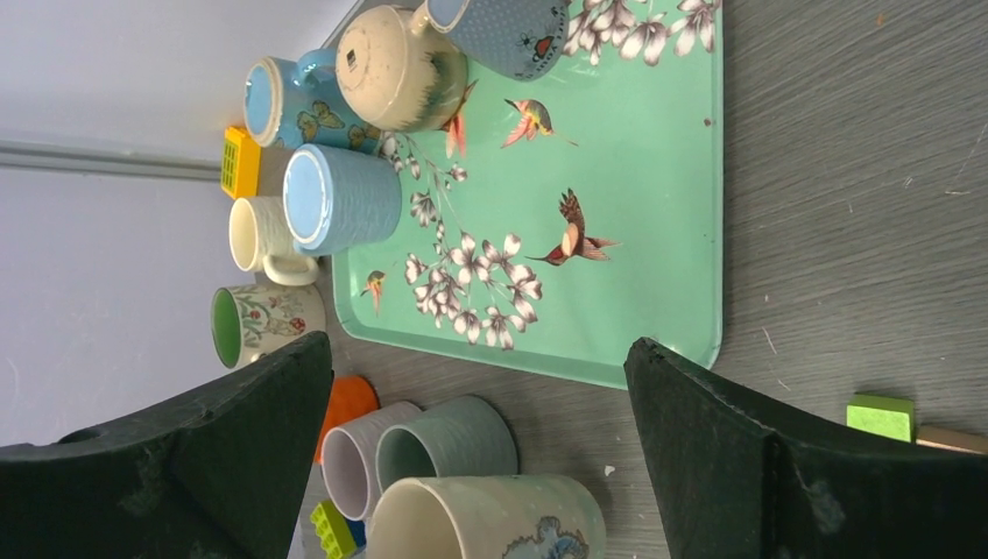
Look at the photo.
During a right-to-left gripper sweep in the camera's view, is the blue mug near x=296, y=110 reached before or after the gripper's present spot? after
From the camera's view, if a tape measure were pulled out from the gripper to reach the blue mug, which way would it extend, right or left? left
